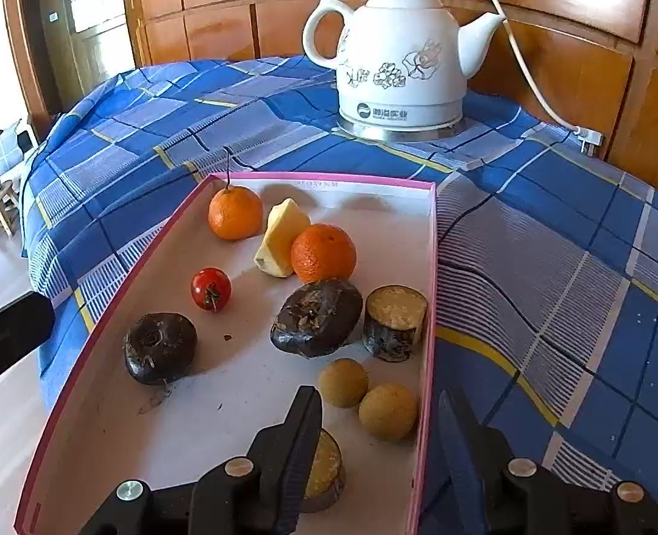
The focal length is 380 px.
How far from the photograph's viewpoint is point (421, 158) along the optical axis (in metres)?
0.348

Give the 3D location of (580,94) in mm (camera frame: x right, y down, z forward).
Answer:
(313, -234, 366)

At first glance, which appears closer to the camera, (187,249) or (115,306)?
(115,306)

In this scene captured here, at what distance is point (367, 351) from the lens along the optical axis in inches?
7.82

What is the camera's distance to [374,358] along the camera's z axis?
7.67 inches

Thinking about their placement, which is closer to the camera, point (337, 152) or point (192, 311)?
point (192, 311)

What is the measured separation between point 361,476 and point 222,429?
7.4cm

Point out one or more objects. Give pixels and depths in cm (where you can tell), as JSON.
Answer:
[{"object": "small tomato", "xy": [211, 289], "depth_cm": 21.5}, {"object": "white ceramic kettle", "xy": [406, 60], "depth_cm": 32.5}, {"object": "pink-rimmed shallow box", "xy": [426, 286]}, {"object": "blue checked tablecloth", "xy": [632, 328], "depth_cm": 19.6}]

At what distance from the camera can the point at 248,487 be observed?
0.070 m

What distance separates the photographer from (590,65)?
33.3 cm

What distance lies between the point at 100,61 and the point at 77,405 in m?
4.528

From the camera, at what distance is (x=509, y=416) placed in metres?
0.151

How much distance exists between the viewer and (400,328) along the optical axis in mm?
177

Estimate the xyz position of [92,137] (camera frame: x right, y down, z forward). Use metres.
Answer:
(-0.444, -0.245, 0.564)

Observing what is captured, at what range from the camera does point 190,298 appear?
9.46 inches

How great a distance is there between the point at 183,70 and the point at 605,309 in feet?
2.992

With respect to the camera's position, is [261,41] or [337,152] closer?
[337,152]

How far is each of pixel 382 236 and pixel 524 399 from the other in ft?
0.491
